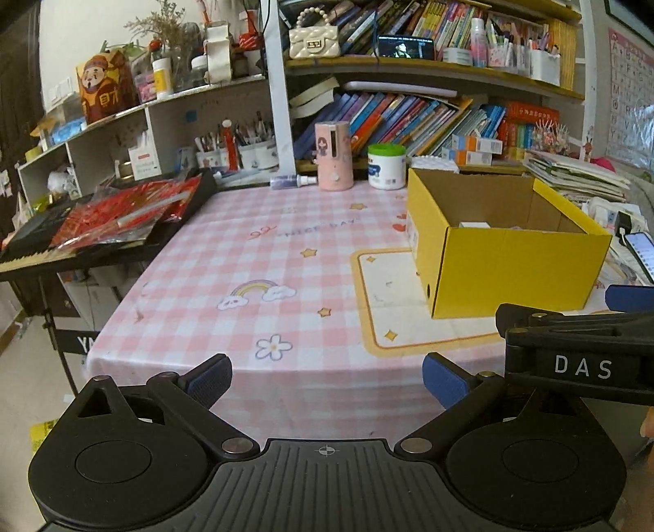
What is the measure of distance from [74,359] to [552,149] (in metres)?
2.040

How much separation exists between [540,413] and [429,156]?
0.873 metres

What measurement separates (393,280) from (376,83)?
0.582 m

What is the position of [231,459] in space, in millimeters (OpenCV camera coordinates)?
(-21, 38, 56)

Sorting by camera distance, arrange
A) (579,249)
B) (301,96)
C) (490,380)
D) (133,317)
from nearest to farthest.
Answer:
(490,380) → (579,249) → (133,317) → (301,96)

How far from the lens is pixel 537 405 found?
0.069 m

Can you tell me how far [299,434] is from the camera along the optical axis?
0.336 meters

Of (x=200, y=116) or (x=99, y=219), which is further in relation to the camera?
(x=200, y=116)

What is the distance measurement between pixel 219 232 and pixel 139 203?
281 mm

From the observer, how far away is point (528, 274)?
0.296 m

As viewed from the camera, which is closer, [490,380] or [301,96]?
[490,380]

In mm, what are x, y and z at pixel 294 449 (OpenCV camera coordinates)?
(-7, 36, 59)

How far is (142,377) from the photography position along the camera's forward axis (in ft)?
1.057

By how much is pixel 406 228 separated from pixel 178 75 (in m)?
0.827

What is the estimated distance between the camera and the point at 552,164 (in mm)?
563

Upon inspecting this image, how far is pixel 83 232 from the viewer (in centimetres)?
56.2

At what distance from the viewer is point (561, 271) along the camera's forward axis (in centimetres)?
29.0

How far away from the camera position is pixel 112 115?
0.687 metres

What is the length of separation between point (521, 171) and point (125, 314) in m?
1.052

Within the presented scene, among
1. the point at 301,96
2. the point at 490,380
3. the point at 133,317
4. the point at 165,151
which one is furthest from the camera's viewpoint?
the point at 165,151

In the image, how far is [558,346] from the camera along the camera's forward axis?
0.072 metres

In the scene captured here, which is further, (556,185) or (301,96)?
(301,96)

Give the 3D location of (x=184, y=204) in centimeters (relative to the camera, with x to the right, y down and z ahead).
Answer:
(-32.7, -17.7, 62.6)
